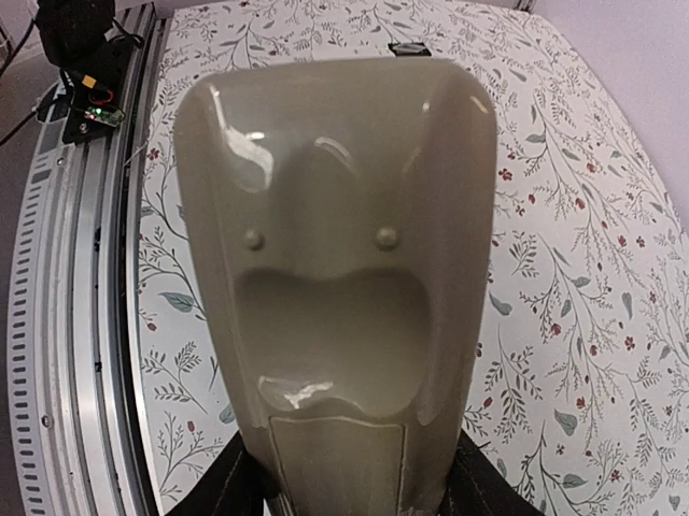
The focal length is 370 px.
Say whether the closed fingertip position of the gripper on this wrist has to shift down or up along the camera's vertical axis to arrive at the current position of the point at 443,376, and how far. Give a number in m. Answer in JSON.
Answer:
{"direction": "up", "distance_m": 0.033}

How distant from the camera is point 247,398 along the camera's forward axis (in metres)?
0.06

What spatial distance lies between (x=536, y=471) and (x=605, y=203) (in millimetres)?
324

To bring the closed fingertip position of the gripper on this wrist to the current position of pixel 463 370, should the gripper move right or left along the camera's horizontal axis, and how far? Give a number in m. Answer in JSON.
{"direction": "right", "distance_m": 0.018}

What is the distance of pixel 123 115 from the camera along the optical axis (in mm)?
344

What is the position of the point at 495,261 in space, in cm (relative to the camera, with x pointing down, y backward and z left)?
(0.6, -32.8, -14.1)

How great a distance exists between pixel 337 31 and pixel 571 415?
537 mm

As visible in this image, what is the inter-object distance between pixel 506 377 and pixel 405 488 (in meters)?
0.26

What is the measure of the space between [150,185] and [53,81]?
30.2 cm

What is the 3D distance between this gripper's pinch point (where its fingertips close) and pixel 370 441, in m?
0.04

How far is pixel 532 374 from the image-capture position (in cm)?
28.8

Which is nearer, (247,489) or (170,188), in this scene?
(247,489)

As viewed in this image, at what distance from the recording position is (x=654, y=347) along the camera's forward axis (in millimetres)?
308

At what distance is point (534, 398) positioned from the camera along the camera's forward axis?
0.28m

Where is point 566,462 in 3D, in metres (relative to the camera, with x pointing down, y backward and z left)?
(0.189, -0.256, -0.202)

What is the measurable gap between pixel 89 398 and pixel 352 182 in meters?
0.32

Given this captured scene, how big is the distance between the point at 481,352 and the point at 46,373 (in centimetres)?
38.5

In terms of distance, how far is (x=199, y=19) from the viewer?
438mm

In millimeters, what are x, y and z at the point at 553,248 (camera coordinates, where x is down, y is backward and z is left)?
(-7, -341, -217)

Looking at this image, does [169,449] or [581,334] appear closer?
[169,449]

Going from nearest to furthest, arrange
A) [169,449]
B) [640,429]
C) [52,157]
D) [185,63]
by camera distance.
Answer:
[169,449]
[640,429]
[52,157]
[185,63]

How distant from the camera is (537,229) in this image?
348mm

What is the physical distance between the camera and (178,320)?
0.28m

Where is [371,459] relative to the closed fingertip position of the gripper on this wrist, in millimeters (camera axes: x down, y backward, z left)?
(-15, 34, -3)

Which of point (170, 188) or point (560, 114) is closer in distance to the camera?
point (170, 188)

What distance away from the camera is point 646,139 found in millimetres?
438

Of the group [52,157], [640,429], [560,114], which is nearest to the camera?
[640,429]
